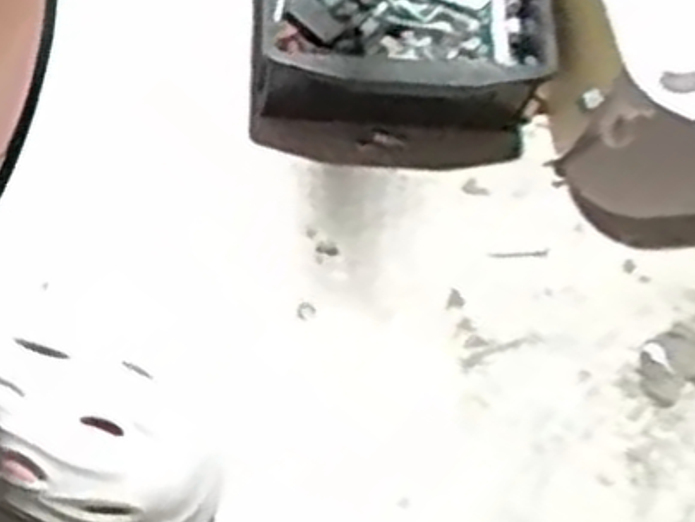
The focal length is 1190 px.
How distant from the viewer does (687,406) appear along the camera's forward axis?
29.35 inches

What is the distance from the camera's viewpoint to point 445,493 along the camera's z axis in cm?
69.7

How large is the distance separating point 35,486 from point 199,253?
0.206 m

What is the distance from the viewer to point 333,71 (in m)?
0.733

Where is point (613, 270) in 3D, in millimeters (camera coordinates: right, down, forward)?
(158, 6, 778)

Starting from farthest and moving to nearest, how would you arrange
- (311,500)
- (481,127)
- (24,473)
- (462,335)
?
(481,127)
(462,335)
(311,500)
(24,473)

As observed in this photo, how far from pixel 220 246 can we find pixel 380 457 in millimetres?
162

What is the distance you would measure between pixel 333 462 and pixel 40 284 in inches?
8.04

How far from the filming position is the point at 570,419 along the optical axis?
0.732m

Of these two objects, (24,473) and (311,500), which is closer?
(24,473)

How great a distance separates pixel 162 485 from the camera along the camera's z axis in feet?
1.913

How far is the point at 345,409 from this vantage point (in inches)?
27.71

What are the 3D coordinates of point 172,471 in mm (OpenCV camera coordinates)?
(-86, 104, 584)

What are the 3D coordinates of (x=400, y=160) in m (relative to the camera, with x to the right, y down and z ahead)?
(0.032, -0.065, 0.799)

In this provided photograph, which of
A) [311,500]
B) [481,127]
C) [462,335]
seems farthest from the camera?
[481,127]

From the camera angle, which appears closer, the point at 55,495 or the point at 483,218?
the point at 55,495

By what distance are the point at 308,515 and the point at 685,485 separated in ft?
0.710

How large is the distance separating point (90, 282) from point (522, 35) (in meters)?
0.317

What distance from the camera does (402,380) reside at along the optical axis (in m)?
0.724

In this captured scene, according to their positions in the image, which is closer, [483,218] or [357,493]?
[357,493]

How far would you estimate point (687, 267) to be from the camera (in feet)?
2.576

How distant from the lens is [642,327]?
2.501 ft

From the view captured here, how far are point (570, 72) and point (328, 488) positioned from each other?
0.297 meters
